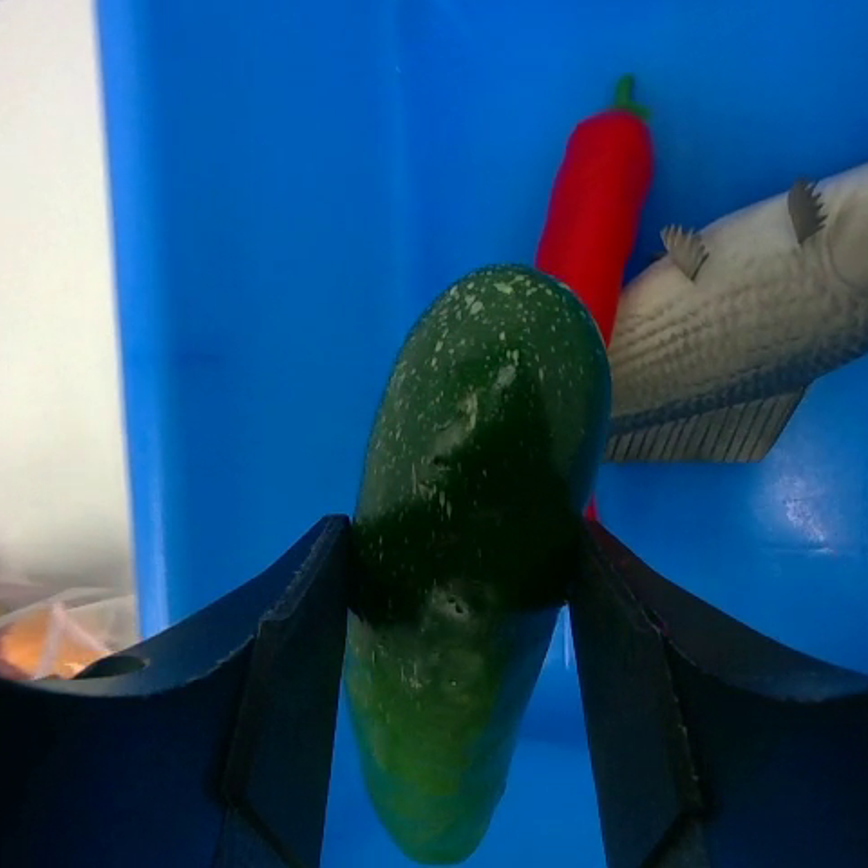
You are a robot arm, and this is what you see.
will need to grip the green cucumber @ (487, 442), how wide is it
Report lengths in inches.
1.7 inches
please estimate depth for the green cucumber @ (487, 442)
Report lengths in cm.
12.0 centimetres
